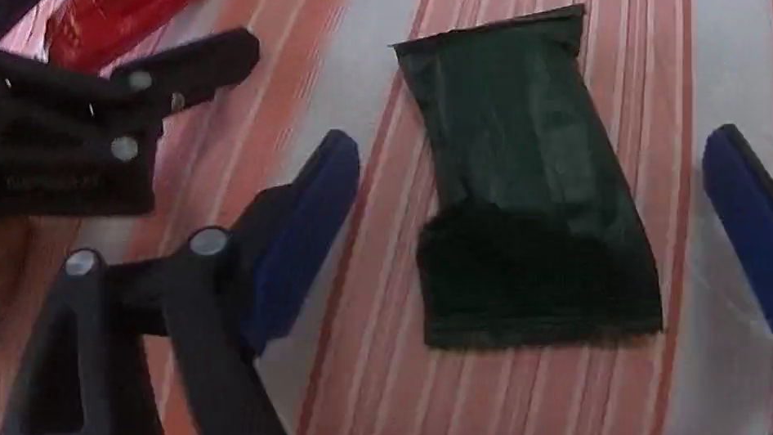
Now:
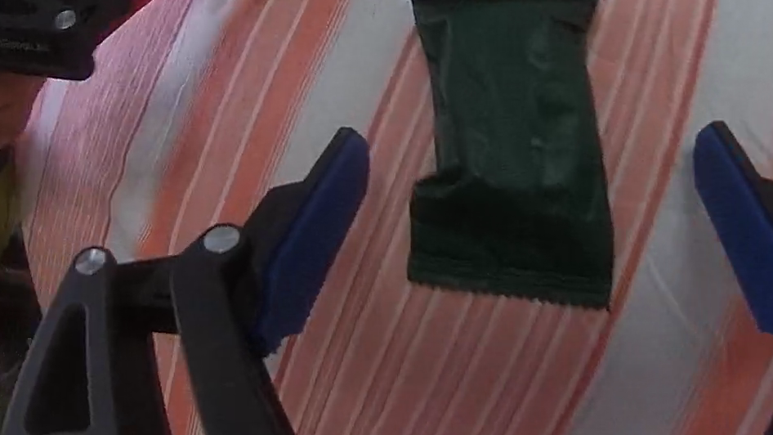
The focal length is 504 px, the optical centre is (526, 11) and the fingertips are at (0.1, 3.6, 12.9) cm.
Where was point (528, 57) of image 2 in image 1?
[524, 79]
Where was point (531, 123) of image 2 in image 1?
[538, 140]
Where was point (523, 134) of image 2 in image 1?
[532, 153]
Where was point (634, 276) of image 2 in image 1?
[681, 290]
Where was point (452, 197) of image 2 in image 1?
[464, 231]
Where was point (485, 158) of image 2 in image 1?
[494, 183]
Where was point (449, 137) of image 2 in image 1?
[452, 173]
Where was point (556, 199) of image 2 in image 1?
[578, 215]
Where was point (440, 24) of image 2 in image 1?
[428, 66]
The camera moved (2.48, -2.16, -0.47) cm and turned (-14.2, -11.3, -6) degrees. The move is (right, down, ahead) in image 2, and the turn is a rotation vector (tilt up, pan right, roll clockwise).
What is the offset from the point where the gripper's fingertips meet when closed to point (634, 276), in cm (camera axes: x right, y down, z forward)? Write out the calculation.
In image 1: (681, 290)
Lens distortion: noticeable, but triangulation still works here
Without the rotation = (681, 290) rotated by (14.2, 11.3, 6) degrees = (751, 176)
Parallax in x = 751 − 634 = 117 px
Pixels from centre = 751 − 526 = 225 px
Depth = (focal length × move right − pixels from centre × move ahead) / parallax = (504 × 2.48 − 225 × (-0.47)) / 117 = (1249.92 − (-105.75)) / 117 = 1355.67 / 117 = 11.6 cm
Right of the camera ≈ 2.8 cm
Down from the camera ≈ 6.9 cm
Offset = (right, down, depth) − fingertips = (2.8, 6.9, 11.6) − (0.1, 3.6, 12.9) = (2.7, 3.3, -1.3) cm
Between the fingers? no
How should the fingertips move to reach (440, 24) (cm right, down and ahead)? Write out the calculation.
In image 1: (428, 66)
Lens distortion: small
Without the rotation = (428, 66) rotated by (14.2, 11.3, 6) degrees = (530, -65)
Parallax in x = 530 − 440 = 90 px
Pixels from centre = 530 − 526 = 4 px
Depth = (focal length × move right − pixels from centre × move ahead) / parallax = (504 × 2.48 − 4 × (-0.47)) / 90 = (1249.92 − (-1.88)) / 90 = 1251.8 / 90 = 13.9 cm
Right of the camera = (x − centre x) × depth / focal length = (440 − 526) × 13.9 / 504 = -2.4 cm
Down from the camera = (y − centre y) × depth / focal length = (24 − 11) × 13.9 / 504 = 0.4 cm
Offset = (right, down, depth) − fingertips = (-2.4, 0.4, 13.9) − (0.1, 3.6, 12.9) = (-2.5, -3.2, 1.0) cm
Between the fingers? no
